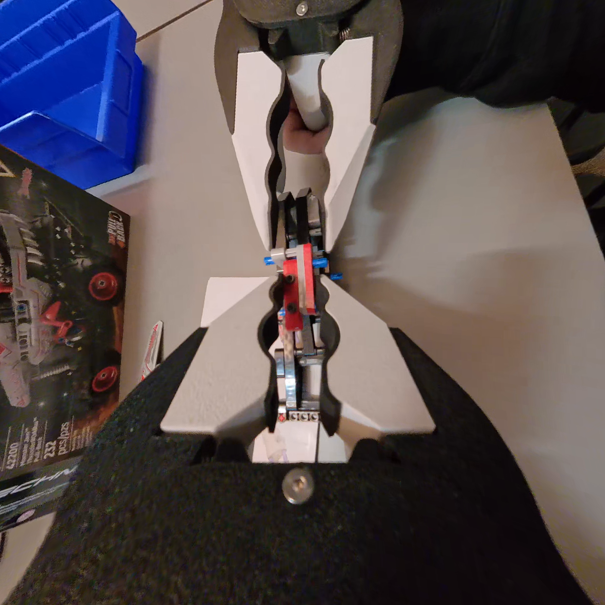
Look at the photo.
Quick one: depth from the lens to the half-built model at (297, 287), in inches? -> 5.6 inches
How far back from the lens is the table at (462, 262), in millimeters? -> 202 millimeters
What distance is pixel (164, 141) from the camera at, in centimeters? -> 33.8 centimeters
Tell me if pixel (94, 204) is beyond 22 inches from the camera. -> no
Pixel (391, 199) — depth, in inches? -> 9.1 inches
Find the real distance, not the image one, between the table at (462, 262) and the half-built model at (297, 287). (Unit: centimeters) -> 14.0 centimeters
